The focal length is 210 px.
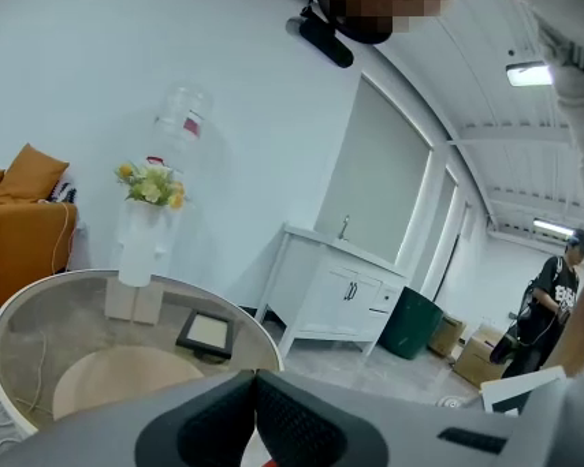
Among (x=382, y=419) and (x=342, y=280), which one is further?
(x=342, y=280)

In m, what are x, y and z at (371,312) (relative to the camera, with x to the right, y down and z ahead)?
(0.615, 0.573, 1.484)

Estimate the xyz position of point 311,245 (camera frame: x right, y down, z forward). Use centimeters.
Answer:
(11.6, 6.8, 125.7)

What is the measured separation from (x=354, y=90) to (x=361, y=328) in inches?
77.32

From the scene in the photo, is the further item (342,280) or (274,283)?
(274,283)

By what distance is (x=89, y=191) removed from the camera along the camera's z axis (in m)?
0.884

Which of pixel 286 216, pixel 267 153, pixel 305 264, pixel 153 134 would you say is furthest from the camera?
pixel 286 216

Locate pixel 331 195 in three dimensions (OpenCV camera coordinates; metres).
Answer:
(0.336, -0.319, 1.789)

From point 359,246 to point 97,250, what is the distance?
7.135 feet

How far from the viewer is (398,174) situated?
7.432ft

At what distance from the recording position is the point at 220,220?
130.8cm

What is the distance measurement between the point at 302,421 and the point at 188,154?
1.183m

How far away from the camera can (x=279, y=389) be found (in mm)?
75

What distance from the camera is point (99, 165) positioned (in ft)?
2.941

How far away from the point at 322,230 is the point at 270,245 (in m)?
0.510

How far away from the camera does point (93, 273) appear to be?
1.358 feet

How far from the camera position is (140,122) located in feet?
3.230

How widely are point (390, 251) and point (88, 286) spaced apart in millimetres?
2643

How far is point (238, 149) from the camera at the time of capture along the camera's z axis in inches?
51.25

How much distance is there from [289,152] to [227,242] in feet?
2.533

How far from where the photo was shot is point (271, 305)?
142.7 centimetres

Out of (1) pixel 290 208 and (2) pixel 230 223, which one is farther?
(1) pixel 290 208

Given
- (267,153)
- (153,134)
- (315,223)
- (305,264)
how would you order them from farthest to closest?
(315,223)
(267,153)
(305,264)
(153,134)
